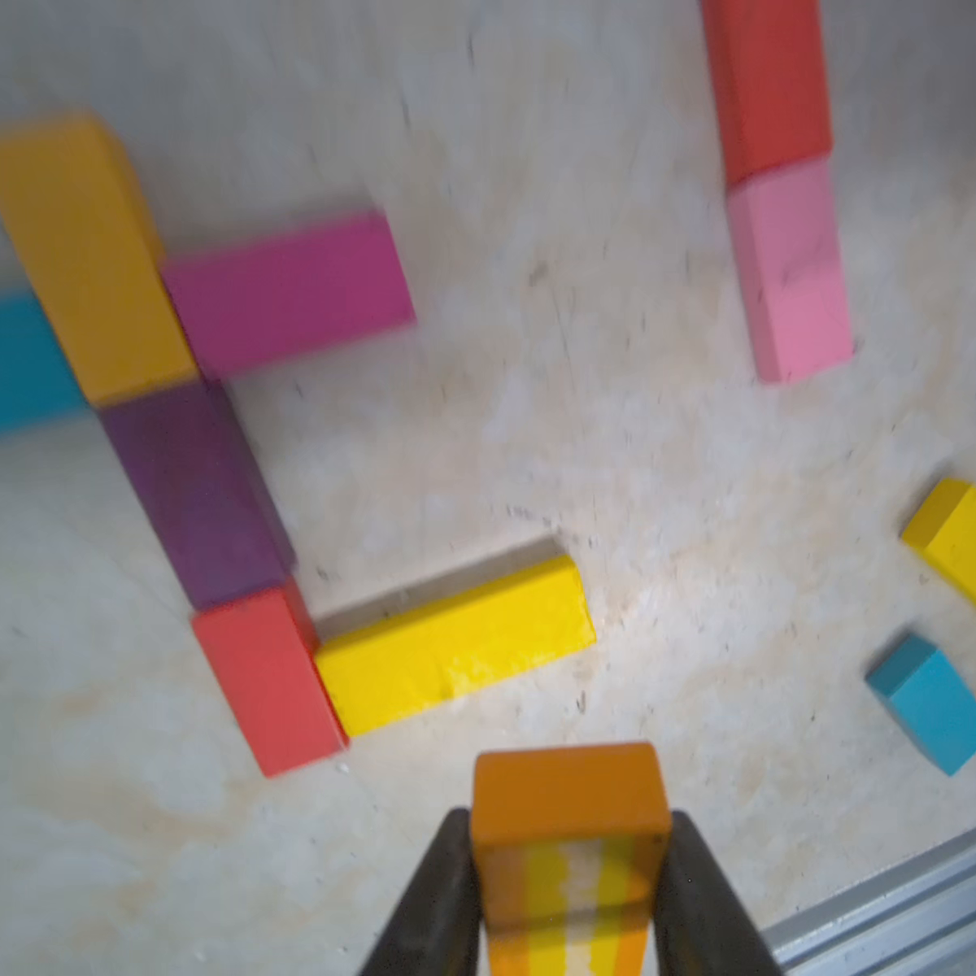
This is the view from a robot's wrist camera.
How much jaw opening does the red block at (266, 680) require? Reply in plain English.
Approximately 2.8 cm.

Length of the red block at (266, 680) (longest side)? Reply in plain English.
5.7 cm end to end.

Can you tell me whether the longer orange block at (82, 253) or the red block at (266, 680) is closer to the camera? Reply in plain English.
The longer orange block is closest.

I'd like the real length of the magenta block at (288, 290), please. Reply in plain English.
Around 5.9 cm, longest side.

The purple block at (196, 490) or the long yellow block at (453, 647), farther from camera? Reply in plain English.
My answer is the long yellow block.

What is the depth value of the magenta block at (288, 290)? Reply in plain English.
The depth is 14.7 cm.

